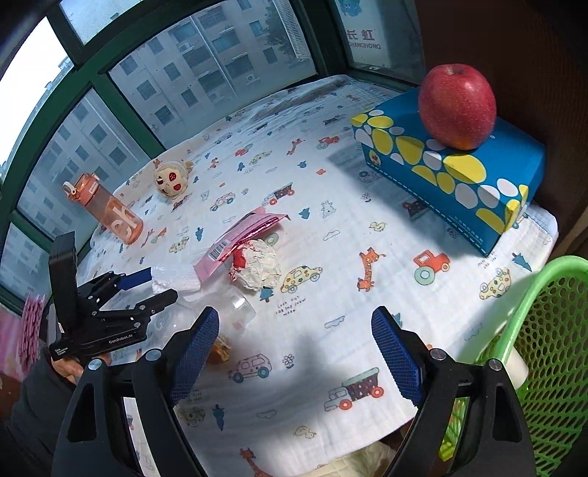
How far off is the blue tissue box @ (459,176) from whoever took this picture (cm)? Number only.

15.0

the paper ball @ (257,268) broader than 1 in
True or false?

True

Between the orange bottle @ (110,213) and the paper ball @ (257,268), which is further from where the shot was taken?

orange bottle

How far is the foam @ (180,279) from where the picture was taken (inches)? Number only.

9.9

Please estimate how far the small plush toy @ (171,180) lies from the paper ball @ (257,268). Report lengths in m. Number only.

0.338

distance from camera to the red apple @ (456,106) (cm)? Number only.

12.0

